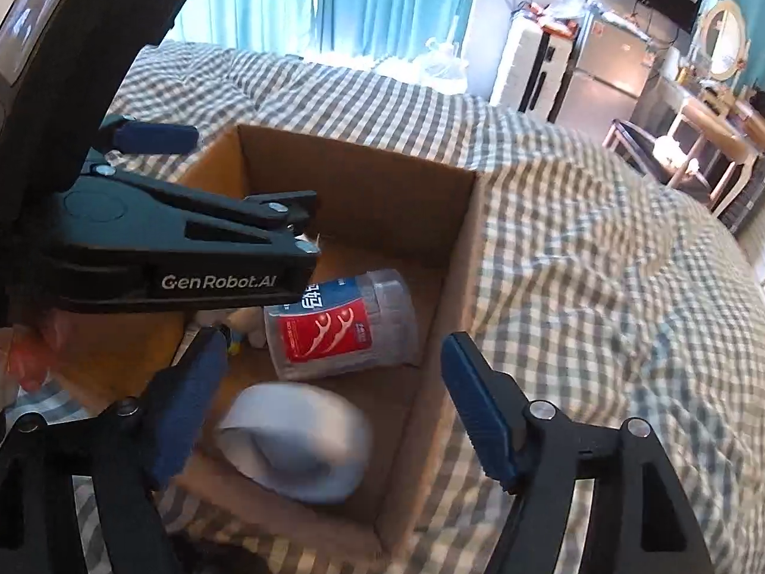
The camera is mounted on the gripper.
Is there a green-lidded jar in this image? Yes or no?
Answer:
no
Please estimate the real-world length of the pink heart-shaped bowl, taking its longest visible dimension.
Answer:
I can't see the pink heart-shaped bowl here.
is there a jar here
Yes or no?
Answer:
yes
